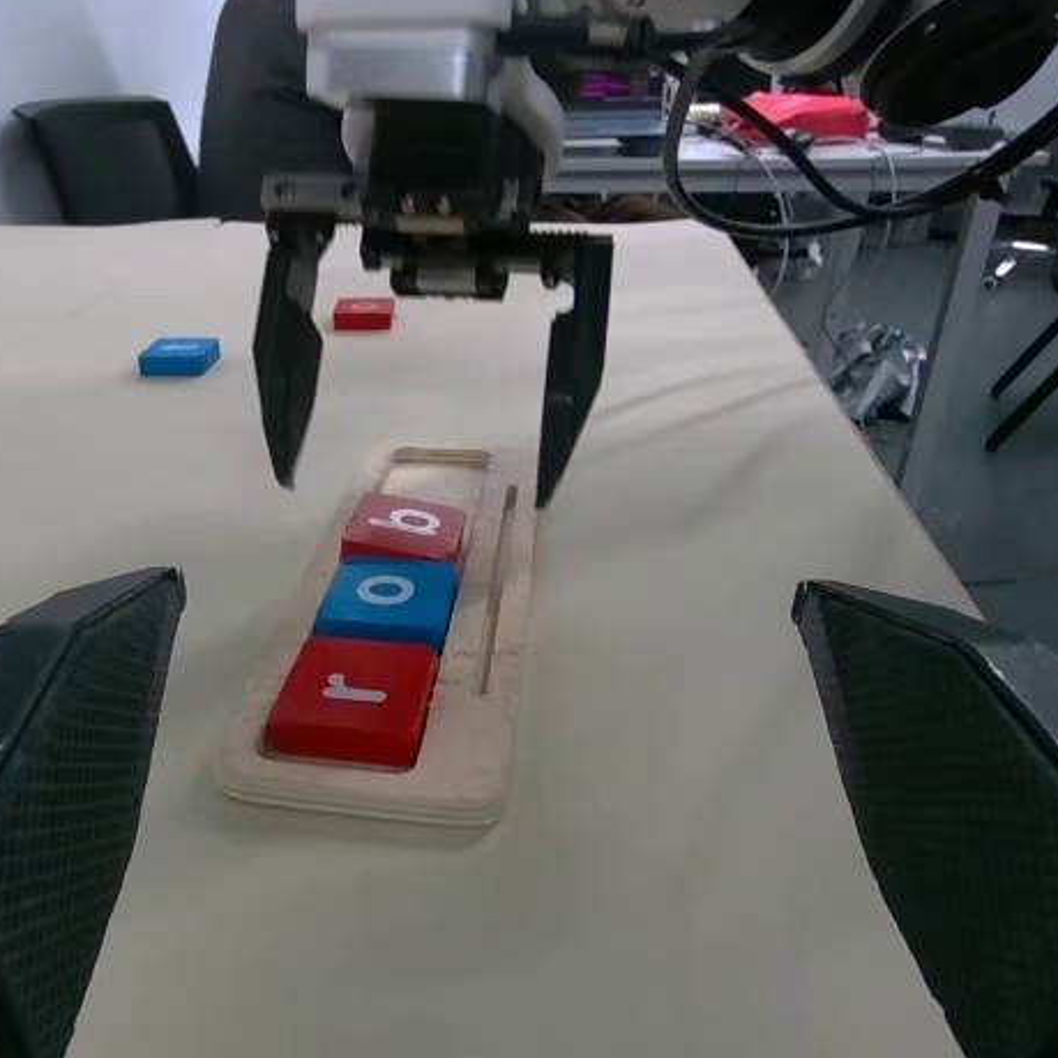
A grasp on the small red block located at 351,704 requires a jaw opening of about 3.0 centimetres.
